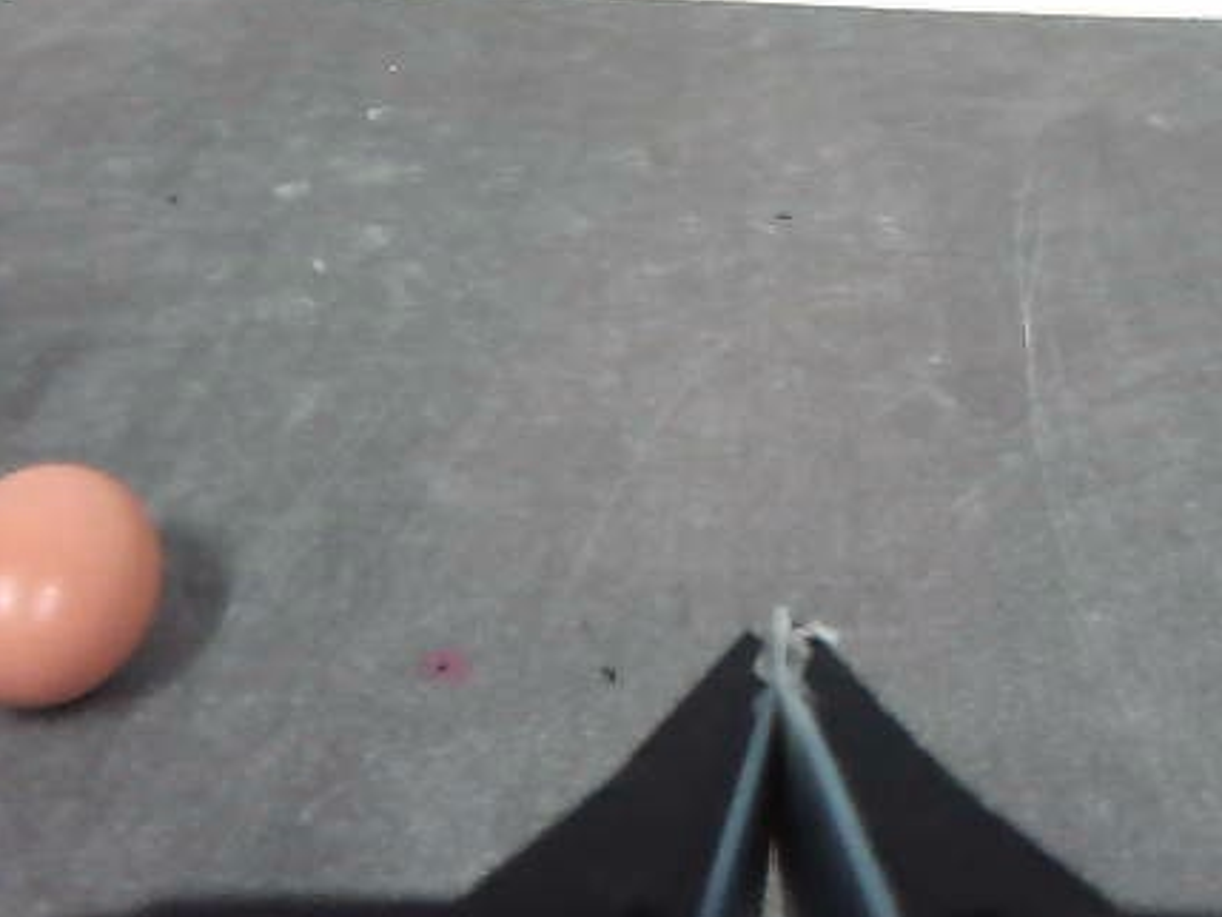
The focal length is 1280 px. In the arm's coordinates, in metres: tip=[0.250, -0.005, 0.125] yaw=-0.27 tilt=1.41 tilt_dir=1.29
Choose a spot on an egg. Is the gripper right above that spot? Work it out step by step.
Egg: pixel (44, 582)
Spot straight below the gripper: below the picture
Offset right in the picture ≈ -0.142 m
Offset up in the picture ≈ 0.102 m
Picture right, in the arm's axes = (cos(yaw), sin(yaw)) = (cos(-0.27), sin(-0.27)) = (0.964, -0.267)
Picture up, in the arm's axes = (-sin(yaw), cos(yaw)) = (0.267, 0.964)
Move = offset right × picture right + offset up × picture up = -0.142 × (0.964, -0.267) + 0.102 × (0.267, 0.964) = (-0.110, 0.136) m
Target = tip + move = (0.250, -0.005) + (-0.110, 0.136) = (0.140, 0.131) m
Length of the move = √((-0.110)² + 0.136²) = 0.175 m
Lined up (within 0.02 m)? 0.175 ≥ 0.02, so no
